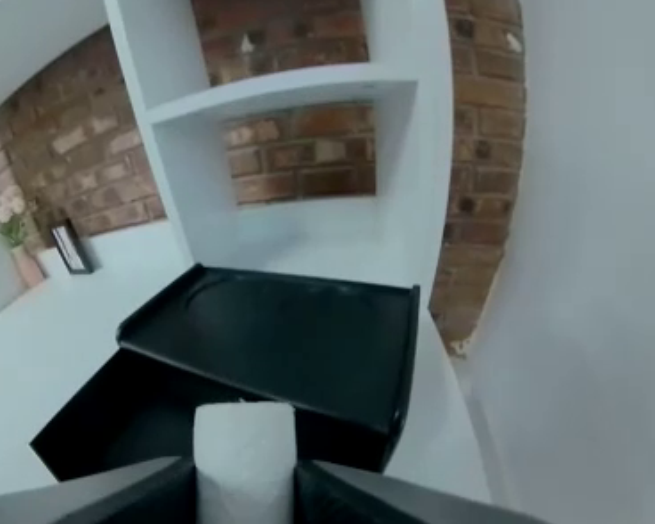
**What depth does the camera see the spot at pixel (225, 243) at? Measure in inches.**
~16.6 inches

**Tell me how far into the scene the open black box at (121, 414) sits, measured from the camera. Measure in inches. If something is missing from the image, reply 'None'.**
~6.8 inches

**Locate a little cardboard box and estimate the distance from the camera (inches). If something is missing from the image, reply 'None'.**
None

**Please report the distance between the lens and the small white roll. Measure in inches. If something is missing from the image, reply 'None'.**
~2.9 inches

